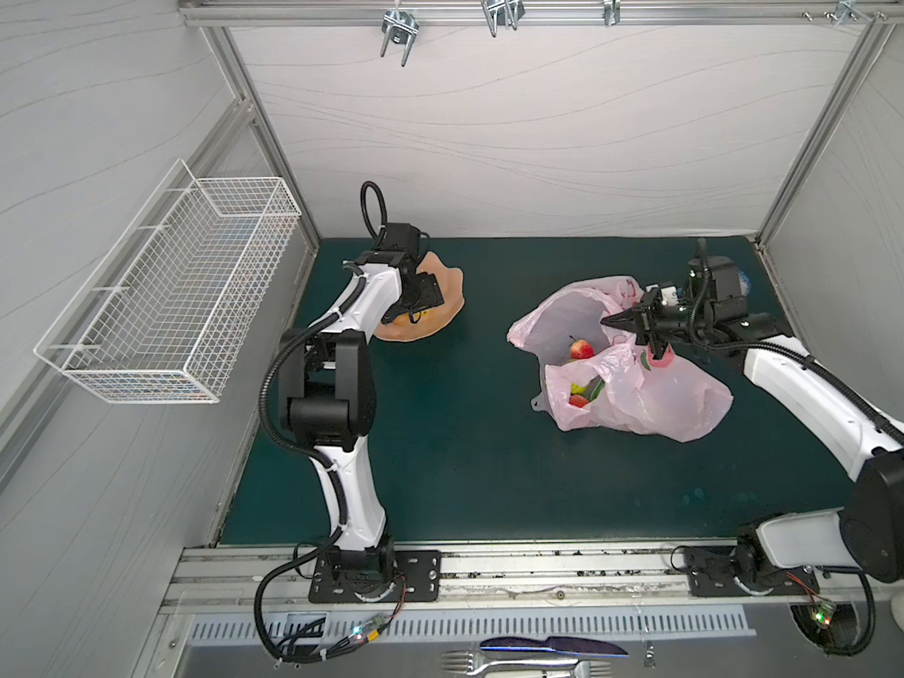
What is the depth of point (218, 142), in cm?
85.0
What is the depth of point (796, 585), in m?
0.738
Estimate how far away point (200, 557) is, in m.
0.777
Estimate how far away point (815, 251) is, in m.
1.089
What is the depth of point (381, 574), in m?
0.671
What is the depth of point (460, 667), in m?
0.678
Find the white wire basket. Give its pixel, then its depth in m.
(171, 310), 0.701 m
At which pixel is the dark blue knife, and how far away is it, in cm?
(554, 645), 69.6 cm
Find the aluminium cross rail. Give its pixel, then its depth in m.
(194, 13), 0.795 m
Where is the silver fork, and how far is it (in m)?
(456, 664), 0.682 m
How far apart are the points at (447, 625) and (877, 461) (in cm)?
62.9
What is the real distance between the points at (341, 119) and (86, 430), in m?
0.691
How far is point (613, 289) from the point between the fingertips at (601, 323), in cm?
9.1
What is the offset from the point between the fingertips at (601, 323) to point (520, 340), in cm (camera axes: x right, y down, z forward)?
-13.8, 3.8, 7.3
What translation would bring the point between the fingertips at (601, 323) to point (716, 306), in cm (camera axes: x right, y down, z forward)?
13.2, -3.7, -15.4
